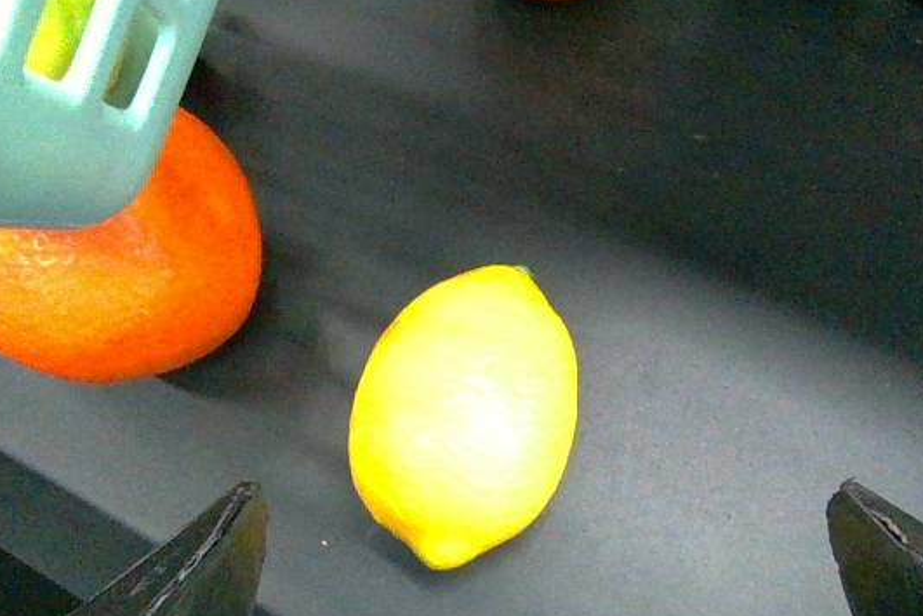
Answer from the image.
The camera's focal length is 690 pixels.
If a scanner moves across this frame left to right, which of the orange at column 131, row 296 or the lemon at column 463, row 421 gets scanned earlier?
the orange
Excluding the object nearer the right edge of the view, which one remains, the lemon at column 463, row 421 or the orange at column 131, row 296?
the orange
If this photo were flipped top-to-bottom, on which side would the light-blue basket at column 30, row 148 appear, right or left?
left
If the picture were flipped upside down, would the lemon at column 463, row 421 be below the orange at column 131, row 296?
no
